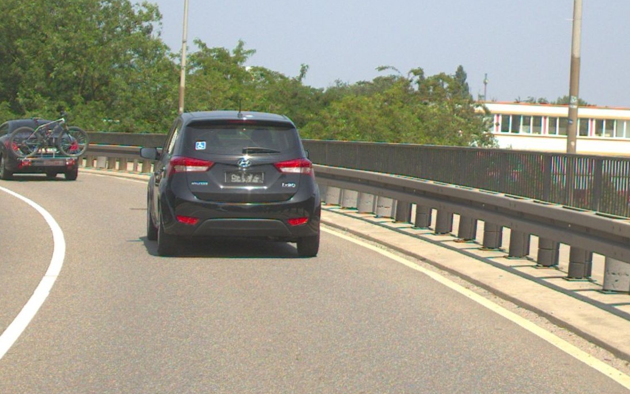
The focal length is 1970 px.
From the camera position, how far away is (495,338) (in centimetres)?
1385

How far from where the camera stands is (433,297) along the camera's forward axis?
17208 millimetres

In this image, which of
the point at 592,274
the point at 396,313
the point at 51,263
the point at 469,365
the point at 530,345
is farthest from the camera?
the point at 51,263

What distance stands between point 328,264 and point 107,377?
9086mm

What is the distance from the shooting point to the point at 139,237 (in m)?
24.6

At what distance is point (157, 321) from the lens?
1496 cm

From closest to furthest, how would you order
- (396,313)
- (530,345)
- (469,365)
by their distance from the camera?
(469,365)
(530,345)
(396,313)

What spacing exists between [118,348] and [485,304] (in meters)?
4.29

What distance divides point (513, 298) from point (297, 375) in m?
5.55

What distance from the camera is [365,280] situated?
18842 millimetres

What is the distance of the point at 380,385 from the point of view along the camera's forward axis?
11.5 m

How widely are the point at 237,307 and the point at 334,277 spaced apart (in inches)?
130

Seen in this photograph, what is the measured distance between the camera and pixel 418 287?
1814cm

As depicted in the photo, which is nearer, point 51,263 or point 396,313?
point 396,313

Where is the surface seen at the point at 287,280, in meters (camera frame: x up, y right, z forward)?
(-0.78, -0.26, 18.51)

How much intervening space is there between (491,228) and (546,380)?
11.4 metres

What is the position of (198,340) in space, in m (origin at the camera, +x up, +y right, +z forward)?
(-0.98, -0.80, 13.63)

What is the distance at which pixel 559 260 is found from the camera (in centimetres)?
1888

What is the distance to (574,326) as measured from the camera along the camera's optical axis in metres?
14.6

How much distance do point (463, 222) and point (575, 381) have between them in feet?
41.2

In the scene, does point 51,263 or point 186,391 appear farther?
point 51,263

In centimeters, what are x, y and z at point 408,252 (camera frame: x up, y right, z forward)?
(-63, 108, 2269)

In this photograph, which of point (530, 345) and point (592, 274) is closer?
point (530, 345)
